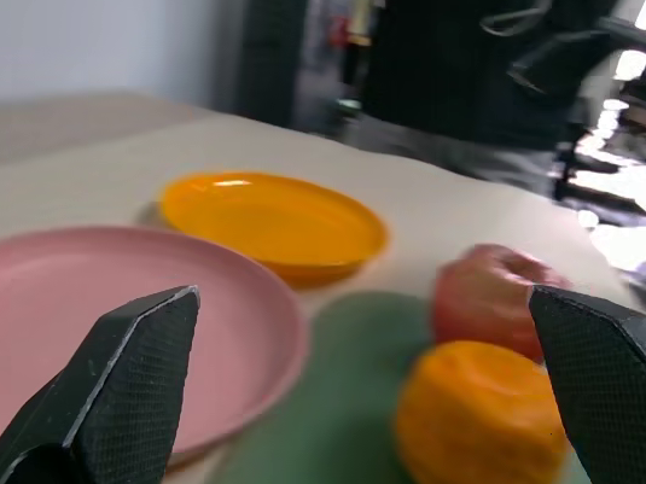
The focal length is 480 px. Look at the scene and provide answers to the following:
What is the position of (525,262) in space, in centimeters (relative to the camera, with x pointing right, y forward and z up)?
(11.6, 27.1, -1.2)

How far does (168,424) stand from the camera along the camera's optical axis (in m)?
0.082

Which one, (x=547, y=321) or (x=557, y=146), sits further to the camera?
(x=557, y=146)

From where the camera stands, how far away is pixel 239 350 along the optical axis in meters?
0.252

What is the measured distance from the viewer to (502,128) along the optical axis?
86.0 cm

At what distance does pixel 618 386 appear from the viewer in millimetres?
71

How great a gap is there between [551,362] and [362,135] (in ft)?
2.806

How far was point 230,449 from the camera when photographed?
19.6 cm

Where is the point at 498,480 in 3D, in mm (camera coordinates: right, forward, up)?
(62, 164, -85)

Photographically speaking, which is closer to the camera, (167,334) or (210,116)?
(167,334)

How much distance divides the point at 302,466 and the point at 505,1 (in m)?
0.888

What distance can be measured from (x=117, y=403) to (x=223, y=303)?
226 mm

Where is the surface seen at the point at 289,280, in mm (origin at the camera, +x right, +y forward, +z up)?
(-24, 337, -28)

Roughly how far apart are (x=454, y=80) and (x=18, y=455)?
90.9cm

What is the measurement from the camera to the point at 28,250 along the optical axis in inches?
10.92

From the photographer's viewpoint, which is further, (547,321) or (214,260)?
(214,260)

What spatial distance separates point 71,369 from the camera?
2.54 inches

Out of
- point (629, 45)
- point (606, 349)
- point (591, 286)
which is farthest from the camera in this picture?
point (591, 286)

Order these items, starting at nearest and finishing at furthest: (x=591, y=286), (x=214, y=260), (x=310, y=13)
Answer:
(x=214, y=260) → (x=591, y=286) → (x=310, y=13)

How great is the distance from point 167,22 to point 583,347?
1016 millimetres

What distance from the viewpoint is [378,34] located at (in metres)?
0.895

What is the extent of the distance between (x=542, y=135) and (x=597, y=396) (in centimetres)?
88.7

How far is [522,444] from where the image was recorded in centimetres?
16.3
